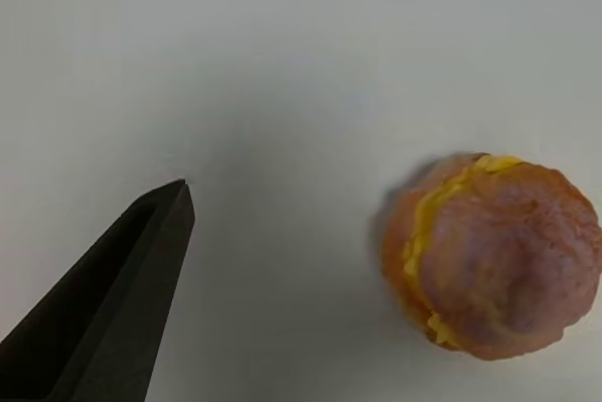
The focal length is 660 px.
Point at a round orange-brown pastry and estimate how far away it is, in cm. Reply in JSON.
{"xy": [492, 238], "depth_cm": 20.7}
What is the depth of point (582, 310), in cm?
21.9
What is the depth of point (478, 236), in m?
0.208
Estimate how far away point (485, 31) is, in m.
0.282
